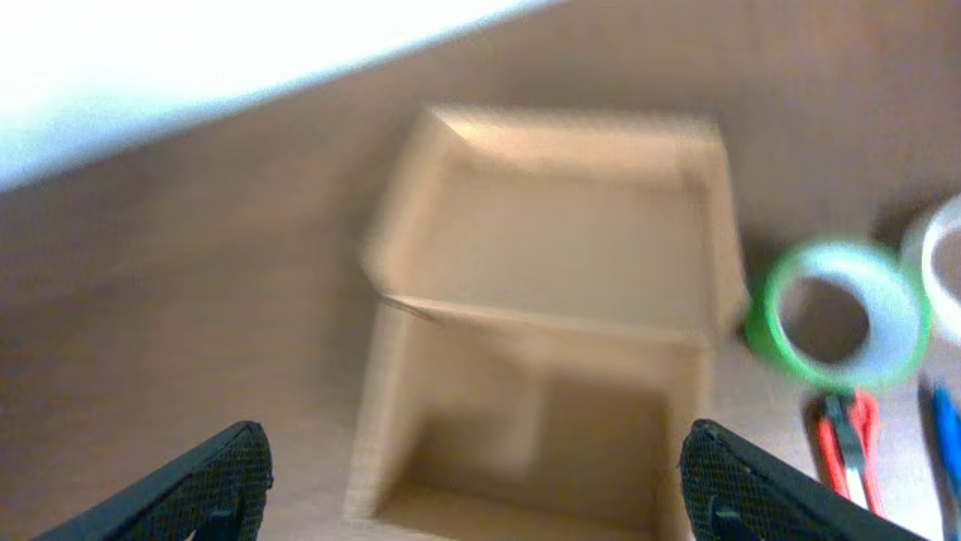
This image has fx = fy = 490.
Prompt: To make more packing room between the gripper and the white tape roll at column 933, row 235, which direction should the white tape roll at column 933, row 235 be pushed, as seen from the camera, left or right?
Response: right

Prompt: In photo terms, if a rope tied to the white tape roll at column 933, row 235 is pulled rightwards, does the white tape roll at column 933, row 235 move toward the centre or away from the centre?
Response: away from the centre

